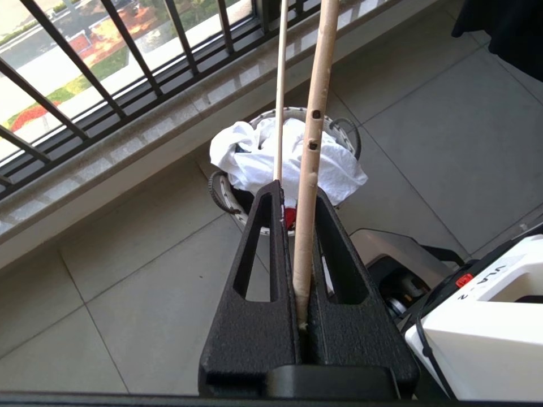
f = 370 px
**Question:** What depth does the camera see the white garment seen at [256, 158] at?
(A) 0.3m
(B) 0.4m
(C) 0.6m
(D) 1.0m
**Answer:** D

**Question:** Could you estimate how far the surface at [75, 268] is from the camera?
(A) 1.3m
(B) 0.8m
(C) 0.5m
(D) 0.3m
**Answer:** A

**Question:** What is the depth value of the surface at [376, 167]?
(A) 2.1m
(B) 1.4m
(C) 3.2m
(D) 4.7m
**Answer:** B

